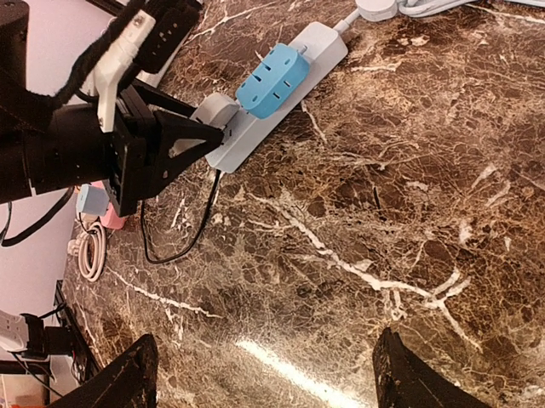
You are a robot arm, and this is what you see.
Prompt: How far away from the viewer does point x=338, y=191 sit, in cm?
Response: 22 centimeters

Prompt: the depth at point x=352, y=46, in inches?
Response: 9 inches

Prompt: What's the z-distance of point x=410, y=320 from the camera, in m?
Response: 0.17 meters

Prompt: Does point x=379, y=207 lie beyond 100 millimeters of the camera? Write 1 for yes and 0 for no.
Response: 1

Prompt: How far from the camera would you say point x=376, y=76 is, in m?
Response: 0.22 meters

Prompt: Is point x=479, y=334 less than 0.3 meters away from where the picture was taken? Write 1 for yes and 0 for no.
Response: 1

